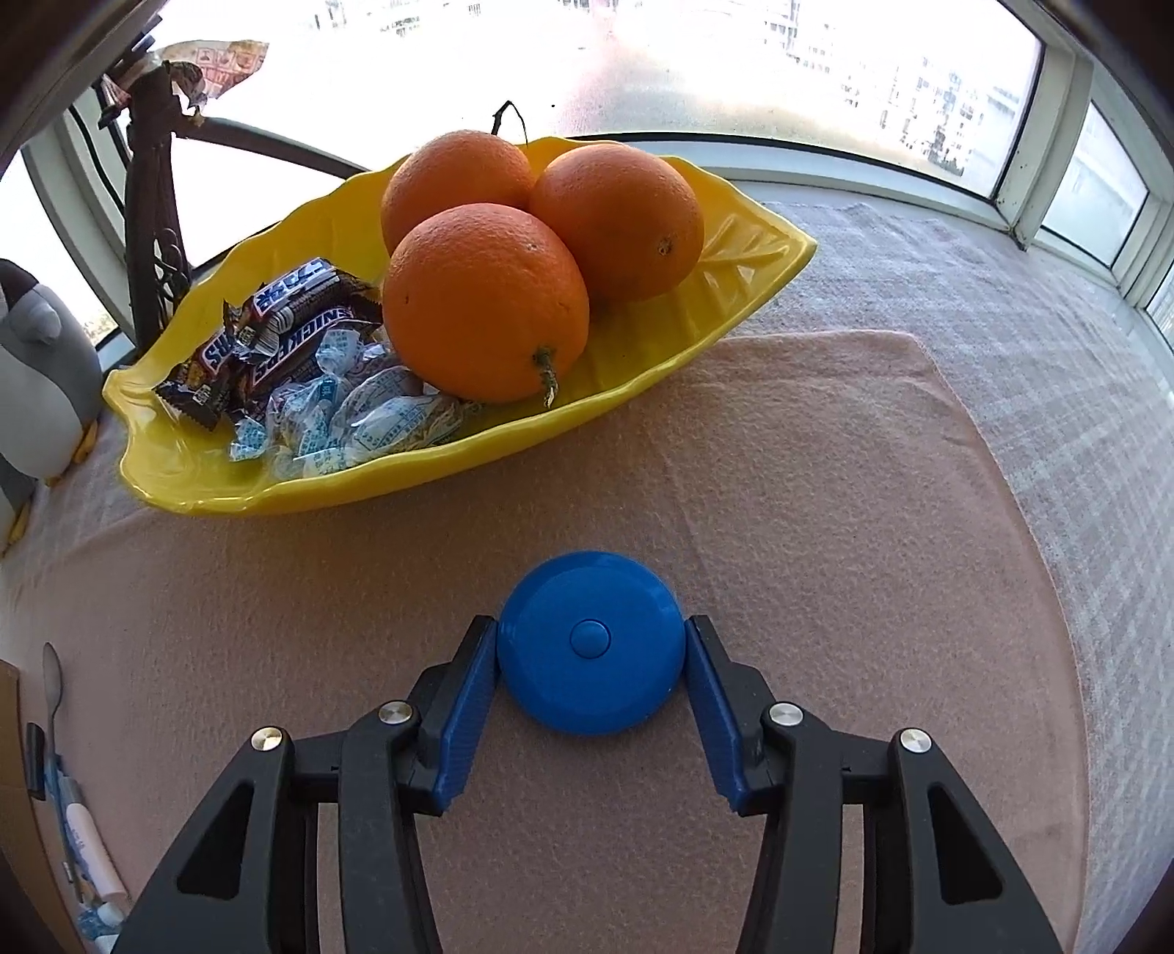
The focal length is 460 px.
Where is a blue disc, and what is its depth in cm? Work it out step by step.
Location: (588, 634)
Opposite edges: (497, 643), (684, 643)
Size in the image = 684 - 497 = 187 px
Real size ~ 4.7 cm
Distance from the camera = focal length * real size / size in the image = 460 * 4.7 / 187 = 11.6 cm
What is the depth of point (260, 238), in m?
0.16
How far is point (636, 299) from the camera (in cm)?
16.0
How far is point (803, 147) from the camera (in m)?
0.26
